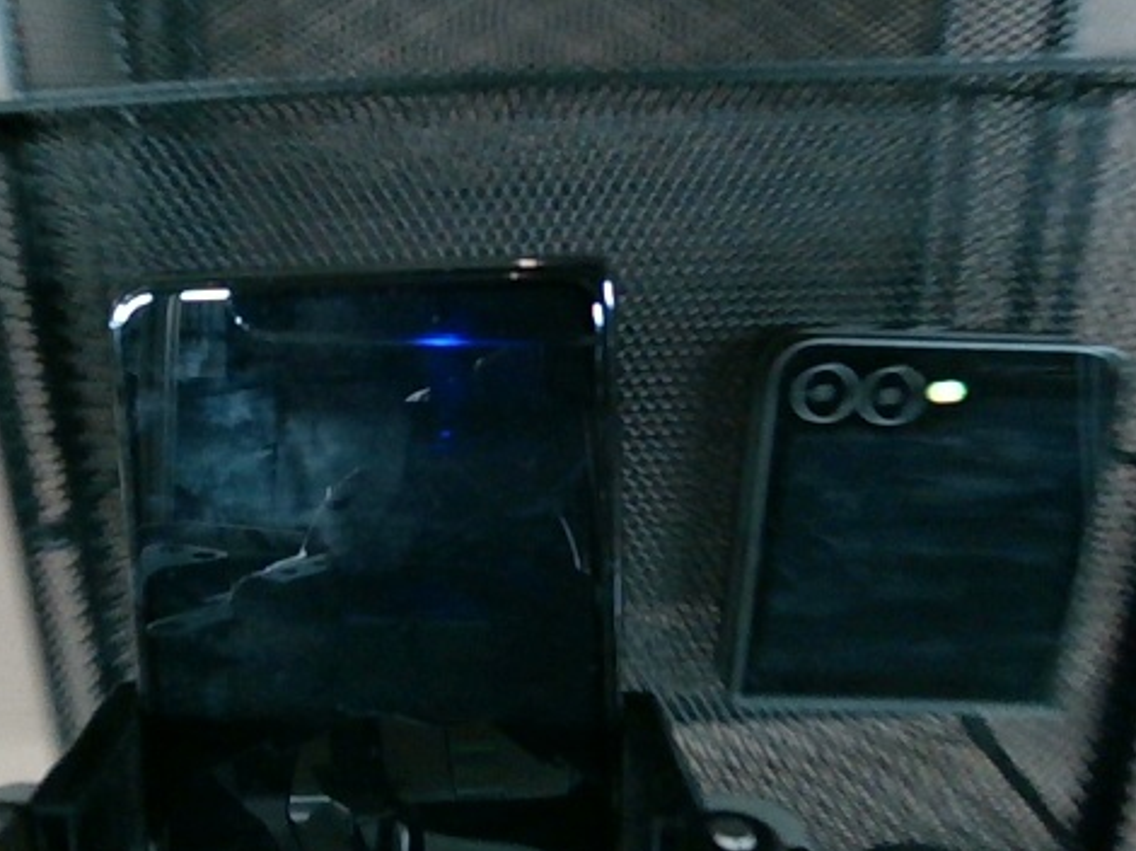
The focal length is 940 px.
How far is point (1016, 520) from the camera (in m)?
0.190
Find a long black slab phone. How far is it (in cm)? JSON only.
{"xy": [366, 530], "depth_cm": 14.5}
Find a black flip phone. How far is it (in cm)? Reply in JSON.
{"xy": [910, 530], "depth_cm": 19.0}
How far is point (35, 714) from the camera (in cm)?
36.6
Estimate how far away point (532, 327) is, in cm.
14.0
